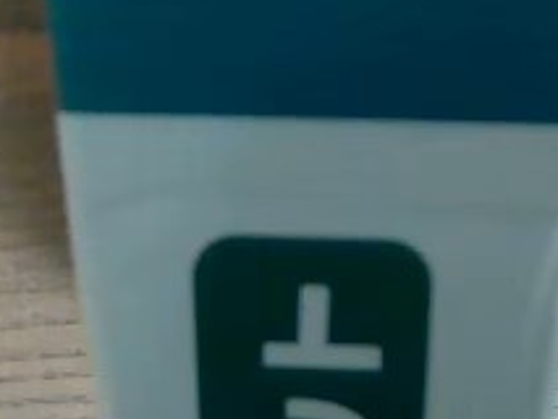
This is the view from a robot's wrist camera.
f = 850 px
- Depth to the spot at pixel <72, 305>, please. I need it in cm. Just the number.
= 12.8
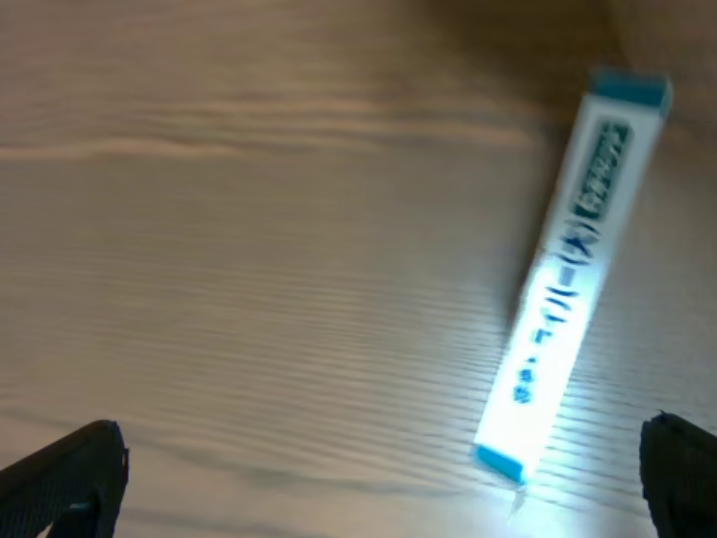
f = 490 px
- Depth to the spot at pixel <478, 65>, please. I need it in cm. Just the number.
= 21.2
